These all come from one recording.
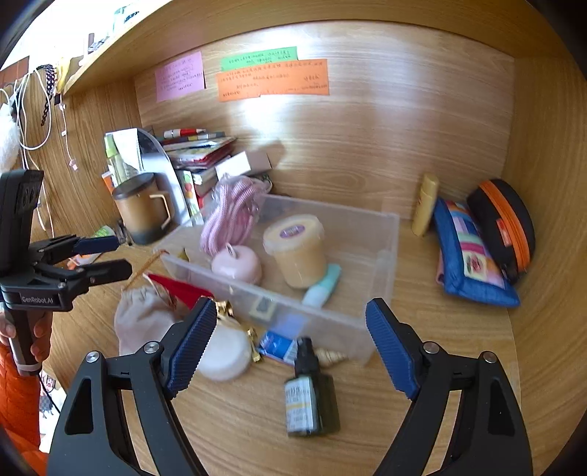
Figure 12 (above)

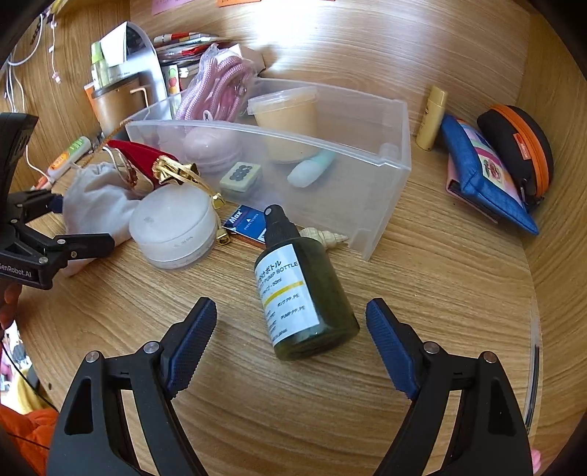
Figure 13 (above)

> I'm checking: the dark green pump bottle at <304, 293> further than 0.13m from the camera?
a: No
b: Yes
a
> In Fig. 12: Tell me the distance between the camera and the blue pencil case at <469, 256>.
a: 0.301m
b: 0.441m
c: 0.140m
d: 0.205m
d
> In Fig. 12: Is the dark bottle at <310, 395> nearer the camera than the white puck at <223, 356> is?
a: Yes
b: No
a
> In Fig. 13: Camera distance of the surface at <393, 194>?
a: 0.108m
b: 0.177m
a
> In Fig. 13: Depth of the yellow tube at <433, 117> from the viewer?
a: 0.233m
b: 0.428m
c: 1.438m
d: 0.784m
a
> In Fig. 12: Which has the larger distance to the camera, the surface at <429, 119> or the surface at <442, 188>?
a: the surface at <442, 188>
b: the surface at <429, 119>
a
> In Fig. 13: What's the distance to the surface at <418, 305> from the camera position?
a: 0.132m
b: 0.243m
a
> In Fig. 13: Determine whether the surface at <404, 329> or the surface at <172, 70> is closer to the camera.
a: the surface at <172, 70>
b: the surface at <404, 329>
b
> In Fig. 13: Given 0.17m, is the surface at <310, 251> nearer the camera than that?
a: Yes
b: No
a
